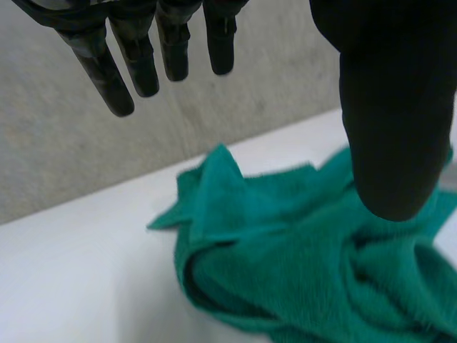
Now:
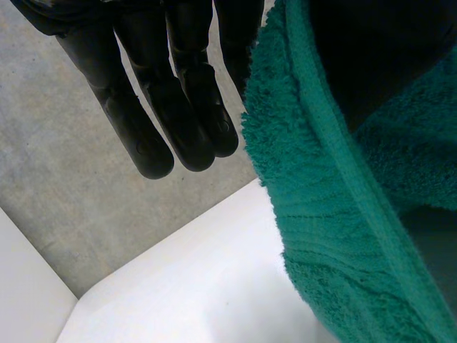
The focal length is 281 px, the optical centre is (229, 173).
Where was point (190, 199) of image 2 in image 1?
[86, 172]
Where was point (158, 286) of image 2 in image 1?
[2, 276]
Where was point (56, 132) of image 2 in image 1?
out of view
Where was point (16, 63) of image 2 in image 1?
out of view
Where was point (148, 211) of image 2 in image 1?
[26, 175]
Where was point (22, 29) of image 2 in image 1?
out of view
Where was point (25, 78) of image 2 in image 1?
out of view
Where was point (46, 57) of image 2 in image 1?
out of view
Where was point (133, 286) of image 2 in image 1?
out of view
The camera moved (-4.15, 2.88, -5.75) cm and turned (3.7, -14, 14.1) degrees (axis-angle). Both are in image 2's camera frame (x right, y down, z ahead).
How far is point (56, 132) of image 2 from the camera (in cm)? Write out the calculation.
Same point in image 1: out of view, so can't triangulate
Depth ≈ 61.0 cm
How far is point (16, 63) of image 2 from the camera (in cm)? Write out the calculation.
Same point in image 1: out of view, so can't triangulate
Depth ≈ 57.8 cm
